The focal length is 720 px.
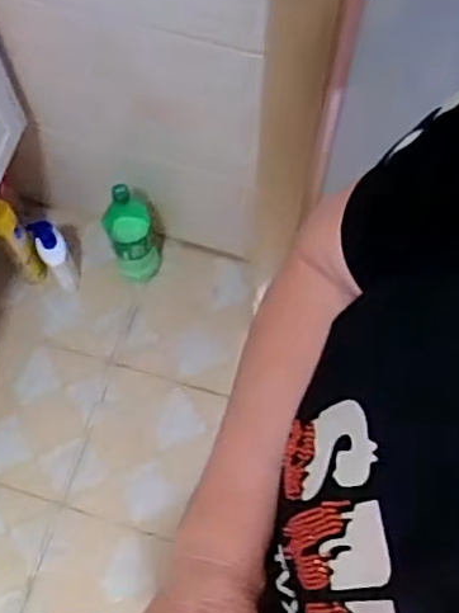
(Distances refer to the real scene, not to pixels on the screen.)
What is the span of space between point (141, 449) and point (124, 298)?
0.325 meters

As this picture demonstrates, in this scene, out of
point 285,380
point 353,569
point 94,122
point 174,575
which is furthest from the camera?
point 94,122

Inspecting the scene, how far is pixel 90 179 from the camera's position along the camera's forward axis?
4.727ft

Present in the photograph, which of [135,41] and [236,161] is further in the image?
[236,161]

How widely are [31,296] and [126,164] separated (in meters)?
0.347

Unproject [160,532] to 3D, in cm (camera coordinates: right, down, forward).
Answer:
(-13.5, 44.1, 136.2)

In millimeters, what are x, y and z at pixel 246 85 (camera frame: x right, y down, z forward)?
(26, -352, 1212)

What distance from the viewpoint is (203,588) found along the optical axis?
1.156 feet

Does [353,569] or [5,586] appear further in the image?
[5,586]

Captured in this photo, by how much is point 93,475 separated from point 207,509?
3.561 feet

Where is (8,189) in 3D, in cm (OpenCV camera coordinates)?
(-45.1, -23.5, 148.4)

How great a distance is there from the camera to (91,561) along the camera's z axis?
134.0cm

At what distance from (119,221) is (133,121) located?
0.665 feet

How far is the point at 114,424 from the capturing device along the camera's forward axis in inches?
57.16

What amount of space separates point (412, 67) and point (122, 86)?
0.596m

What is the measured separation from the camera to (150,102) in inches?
48.82

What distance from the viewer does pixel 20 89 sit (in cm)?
122.1

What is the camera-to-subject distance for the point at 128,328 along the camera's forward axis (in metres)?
1.513

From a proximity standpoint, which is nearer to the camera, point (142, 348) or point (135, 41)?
point (135, 41)

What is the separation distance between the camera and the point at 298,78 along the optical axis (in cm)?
123.3

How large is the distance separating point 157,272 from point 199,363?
0.734 feet

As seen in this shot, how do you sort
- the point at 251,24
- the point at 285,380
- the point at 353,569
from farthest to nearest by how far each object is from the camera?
1. the point at 251,24
2. the point at 285,380
3. the point at 353,569

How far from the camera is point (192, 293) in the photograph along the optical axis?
155.9 centimetres
